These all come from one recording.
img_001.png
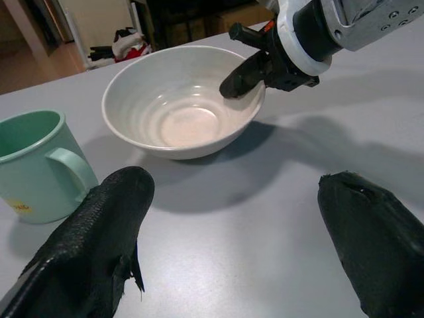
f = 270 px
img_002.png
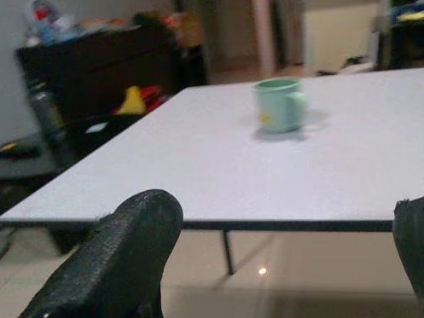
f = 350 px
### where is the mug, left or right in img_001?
Left.

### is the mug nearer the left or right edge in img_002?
Right.

